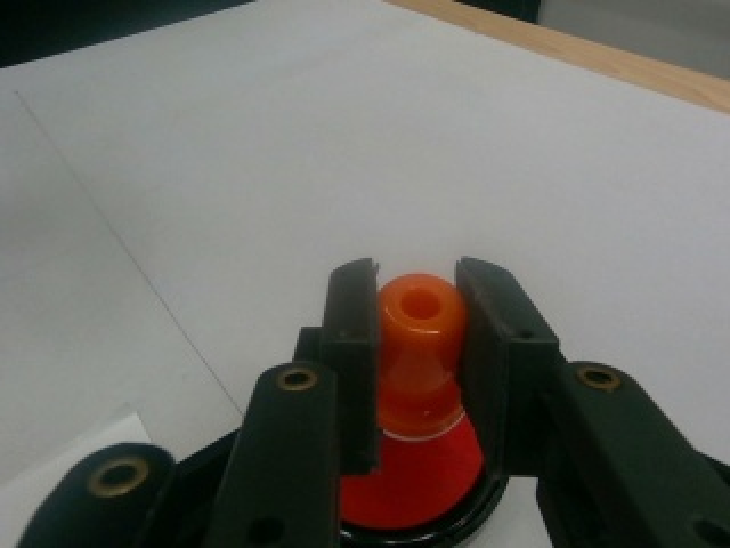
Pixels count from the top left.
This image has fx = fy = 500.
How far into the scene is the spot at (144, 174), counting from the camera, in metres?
0.254
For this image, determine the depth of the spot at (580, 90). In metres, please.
0.300
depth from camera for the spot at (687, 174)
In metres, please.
0.234
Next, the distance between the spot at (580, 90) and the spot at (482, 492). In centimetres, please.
26.5
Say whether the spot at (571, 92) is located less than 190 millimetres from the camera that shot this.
No.
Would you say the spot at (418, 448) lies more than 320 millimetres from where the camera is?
No.
